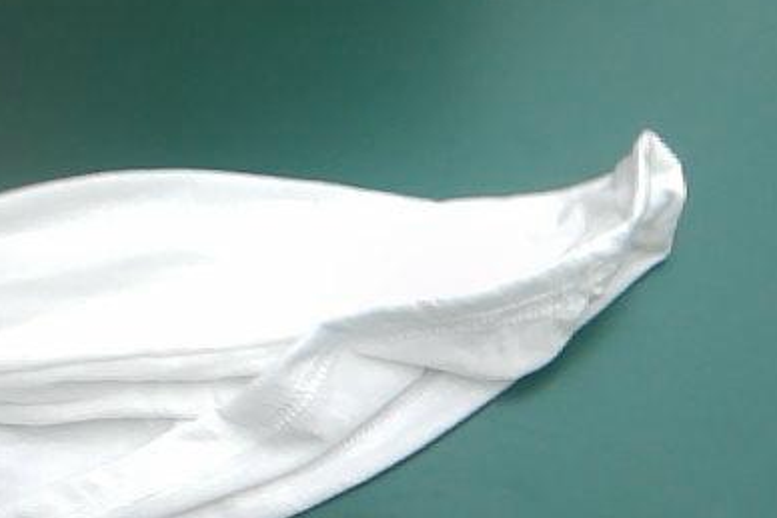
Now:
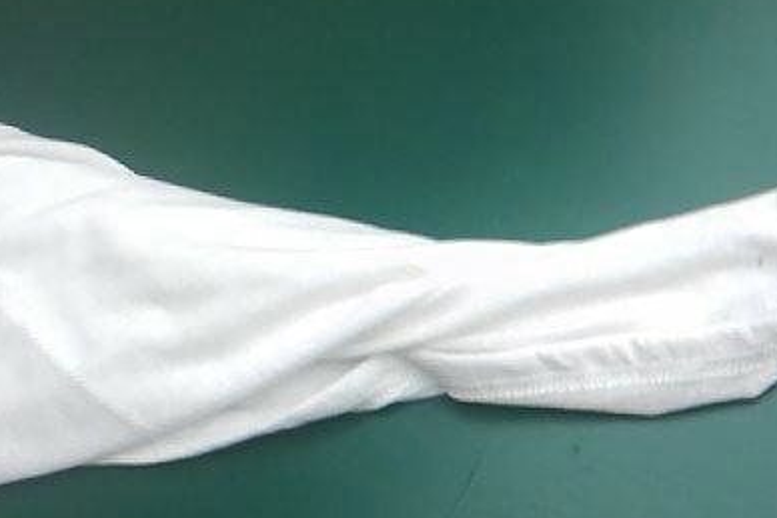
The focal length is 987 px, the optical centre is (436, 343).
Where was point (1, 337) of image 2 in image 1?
out of view
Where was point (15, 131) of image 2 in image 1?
out of view
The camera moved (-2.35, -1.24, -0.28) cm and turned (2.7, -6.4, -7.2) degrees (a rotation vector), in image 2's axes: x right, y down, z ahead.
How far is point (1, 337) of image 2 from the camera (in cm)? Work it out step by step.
Match in image 1: out of view, so can't triangulate
Estimated depth ~ 40.8 cm
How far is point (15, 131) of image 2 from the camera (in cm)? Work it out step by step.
Match in image 1: out of view, so can't triangulate
Estimated depth ~ 45.7 cm
